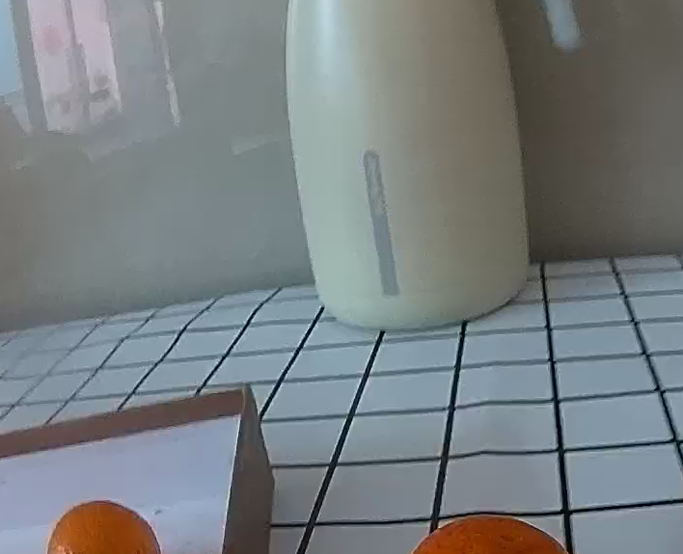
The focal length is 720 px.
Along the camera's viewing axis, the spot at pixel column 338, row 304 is 16.9 inches out.
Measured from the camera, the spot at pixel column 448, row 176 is 15.1 inches away.
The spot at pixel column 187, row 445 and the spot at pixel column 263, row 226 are 11.2 inches apart.
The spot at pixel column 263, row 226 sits 21.3 inches from the camera.
